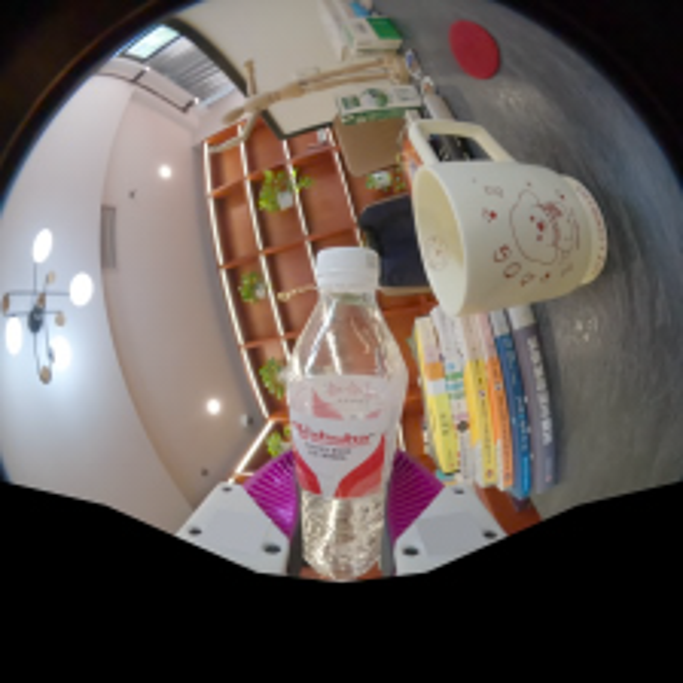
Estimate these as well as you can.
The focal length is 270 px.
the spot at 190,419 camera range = 180.3 cm
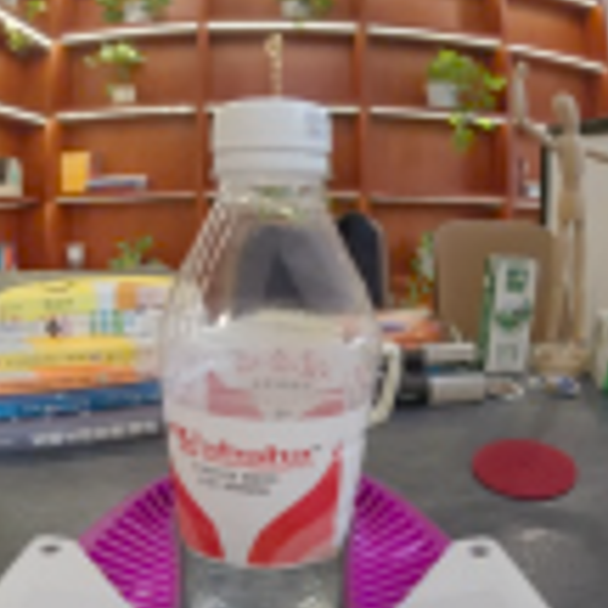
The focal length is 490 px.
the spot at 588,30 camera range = 235.5 cm
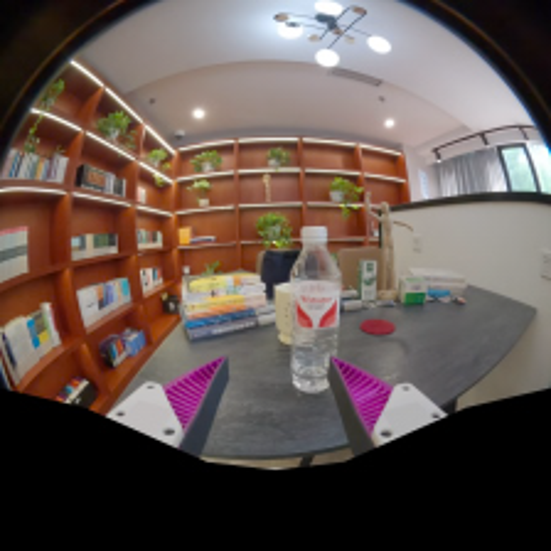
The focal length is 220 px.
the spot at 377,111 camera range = 168.7 cm
